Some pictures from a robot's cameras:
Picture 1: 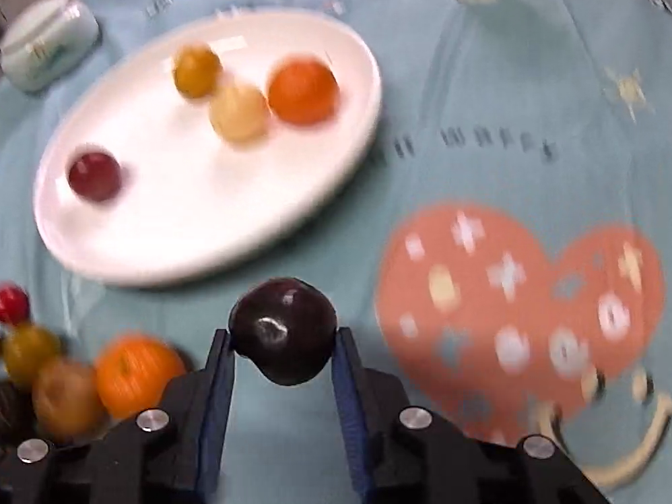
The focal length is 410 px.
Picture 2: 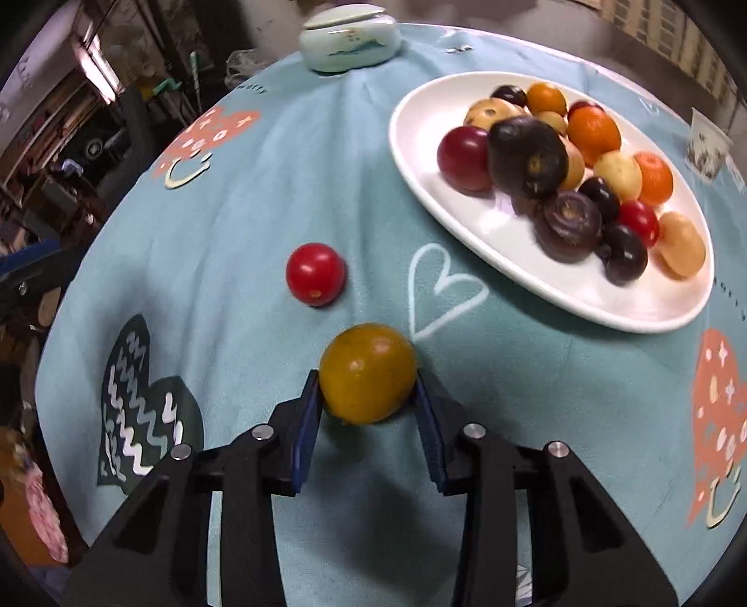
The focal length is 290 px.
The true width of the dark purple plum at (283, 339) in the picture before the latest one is 31 millimetres.
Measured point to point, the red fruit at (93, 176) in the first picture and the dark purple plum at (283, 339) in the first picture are 202 millimetres apart.
